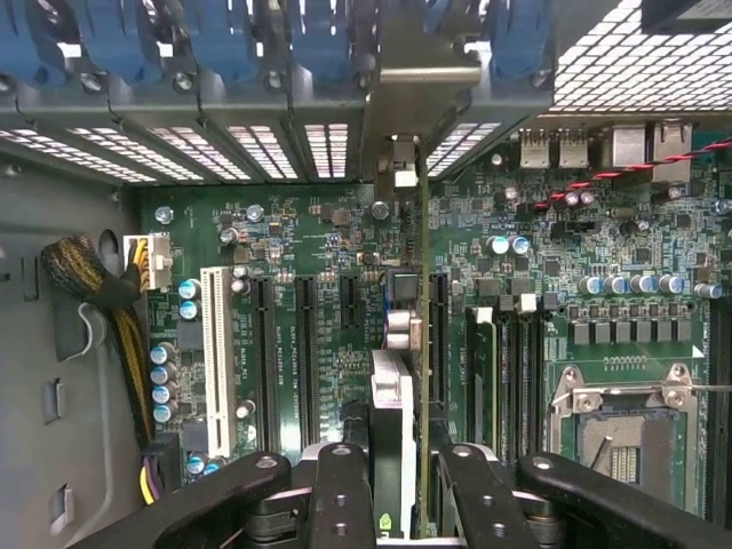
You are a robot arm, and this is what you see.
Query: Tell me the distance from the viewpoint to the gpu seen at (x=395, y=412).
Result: roughly 12.6cm
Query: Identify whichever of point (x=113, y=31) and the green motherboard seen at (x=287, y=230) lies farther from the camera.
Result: the green motherboard seen at (x=287, y=230)
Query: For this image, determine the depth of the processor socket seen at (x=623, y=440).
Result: roughly 22.3cm
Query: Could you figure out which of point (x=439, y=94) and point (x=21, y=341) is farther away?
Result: point (x=21, y=341)
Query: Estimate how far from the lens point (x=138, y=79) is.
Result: roughly 9.7cm
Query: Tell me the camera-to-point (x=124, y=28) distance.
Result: roughly 8.6cm
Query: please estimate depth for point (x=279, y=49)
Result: roughly 9.7cm
